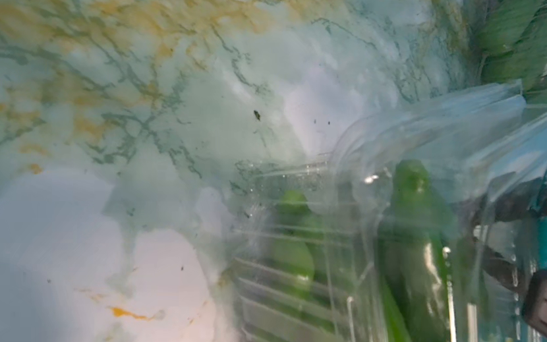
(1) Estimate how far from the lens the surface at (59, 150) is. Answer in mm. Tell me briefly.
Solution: The camera is separated from the surface at (59, 150) by 106 mm.
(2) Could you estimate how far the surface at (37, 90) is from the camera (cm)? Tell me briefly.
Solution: Looking through the camera, the surface at (37, 90) is about 10.2 cm away.
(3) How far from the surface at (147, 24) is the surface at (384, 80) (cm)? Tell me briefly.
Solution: The distance from the surface at (384, 80) to the surface at (147, 24) is 13.1 cm.
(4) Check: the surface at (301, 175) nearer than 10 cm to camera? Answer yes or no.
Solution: no
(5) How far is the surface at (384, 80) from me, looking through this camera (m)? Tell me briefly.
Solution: The surface at (384, 80) sits 0.220 m from the camera.
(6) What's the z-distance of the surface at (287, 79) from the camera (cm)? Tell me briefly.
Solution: The distance between the lens and the surface at (287, 79) is 16.8 cm.
